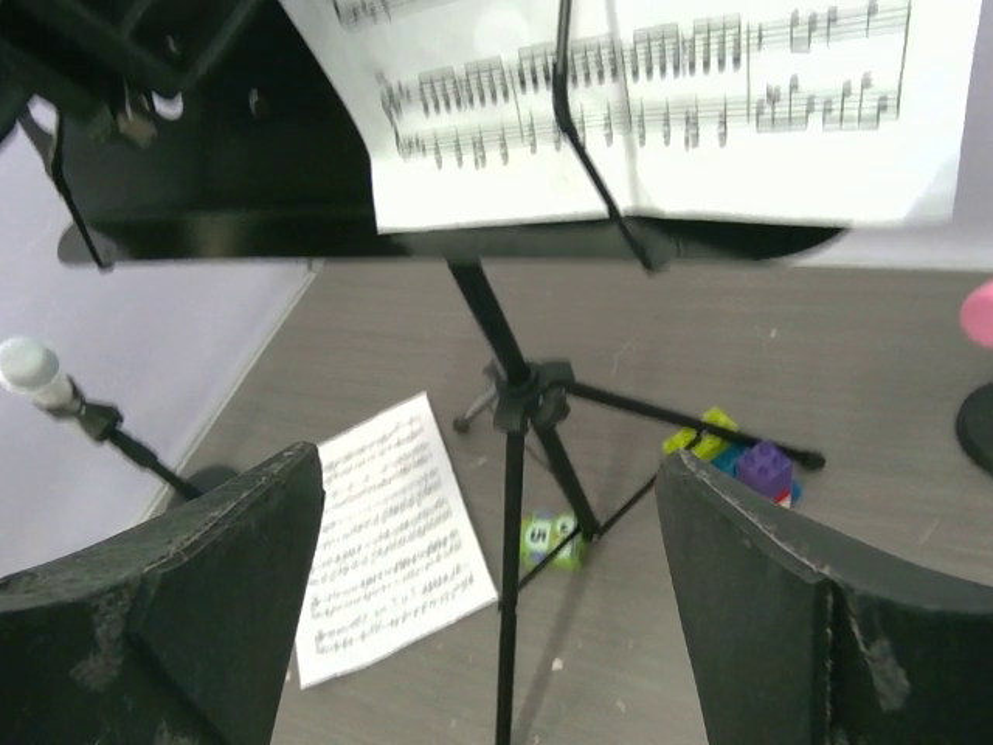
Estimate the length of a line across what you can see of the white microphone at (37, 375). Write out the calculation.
True size: about 4.7 cm
Endpoints: (26, 396), (51, 351)
Size in the image = sqrt((51 - 26)^2 + (396 - 351)^2) = 51 px
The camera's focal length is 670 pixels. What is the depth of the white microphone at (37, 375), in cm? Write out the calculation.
Distance = focal length * true size / size in the image = 670 * 4.7 / 51 = 61.7 cm
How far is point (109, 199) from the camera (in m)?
0.346
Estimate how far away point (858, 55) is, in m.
0.168
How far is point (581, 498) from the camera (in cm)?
58.0
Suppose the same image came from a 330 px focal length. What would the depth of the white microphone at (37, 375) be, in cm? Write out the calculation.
Distance = focal length * true size / size in the image = 330 * 4.7 / 51 = 30.4 cm
